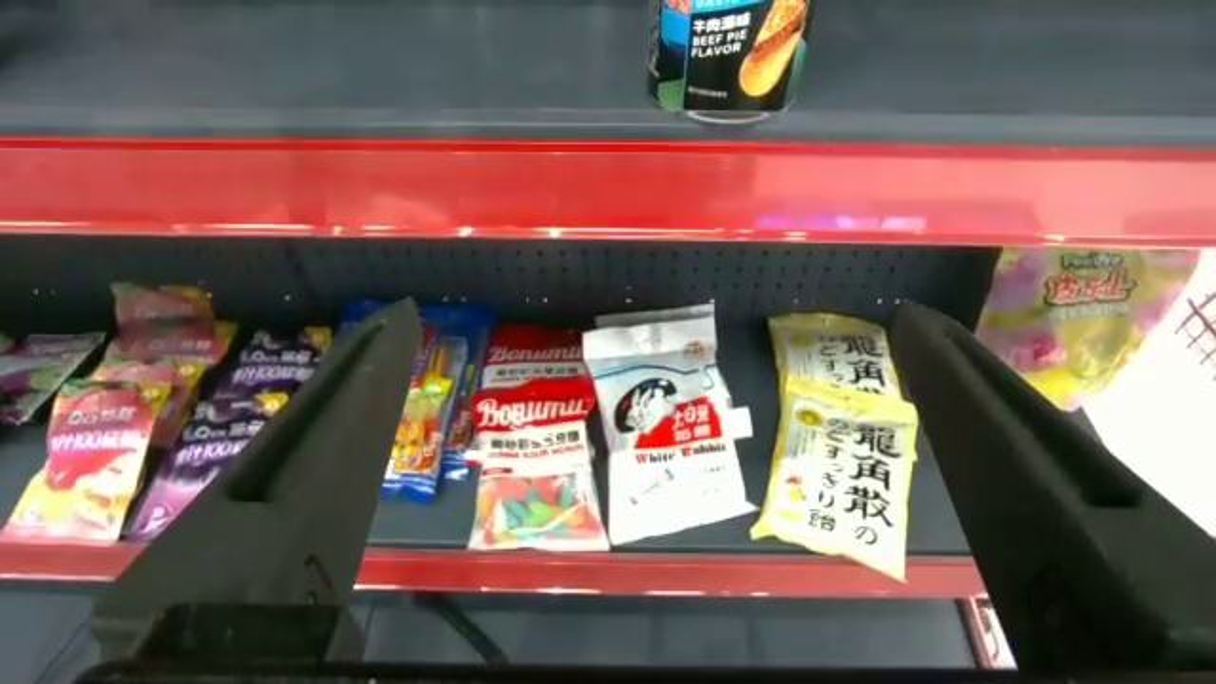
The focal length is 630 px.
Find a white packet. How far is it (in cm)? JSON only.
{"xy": [677, 493], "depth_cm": 58.7}
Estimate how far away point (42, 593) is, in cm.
93.5
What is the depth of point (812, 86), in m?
0.274
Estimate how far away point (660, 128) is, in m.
0.250
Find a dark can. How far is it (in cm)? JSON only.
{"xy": [728, 44], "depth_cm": 23.4}
